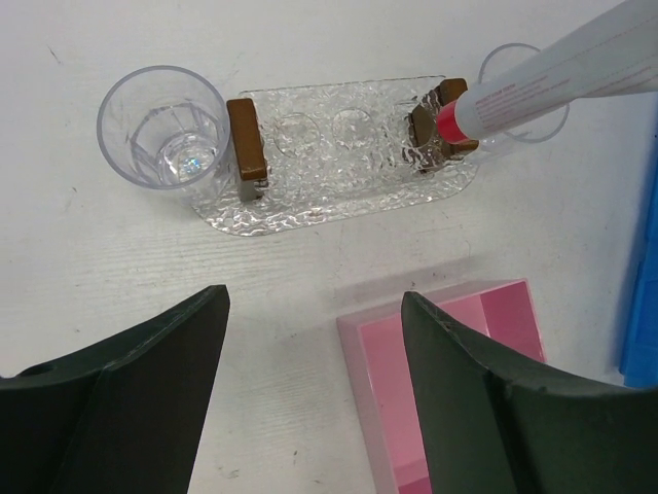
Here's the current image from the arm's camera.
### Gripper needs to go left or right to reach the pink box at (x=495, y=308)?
Looks like right.

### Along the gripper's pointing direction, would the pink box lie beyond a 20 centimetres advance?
no

